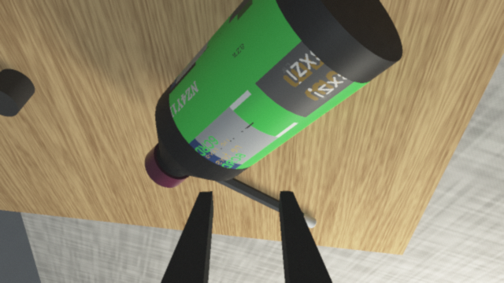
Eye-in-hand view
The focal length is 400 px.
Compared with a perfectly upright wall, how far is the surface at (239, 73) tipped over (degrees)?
54°.
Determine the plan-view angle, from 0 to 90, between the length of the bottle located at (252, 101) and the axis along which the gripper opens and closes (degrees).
52°.
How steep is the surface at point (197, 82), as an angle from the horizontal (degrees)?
58°.
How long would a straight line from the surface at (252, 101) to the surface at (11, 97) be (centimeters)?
17.7cm.
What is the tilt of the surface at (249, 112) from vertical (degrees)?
82°.
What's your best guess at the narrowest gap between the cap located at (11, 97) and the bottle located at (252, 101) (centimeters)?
9.0cm.
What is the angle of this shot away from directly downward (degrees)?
47°.
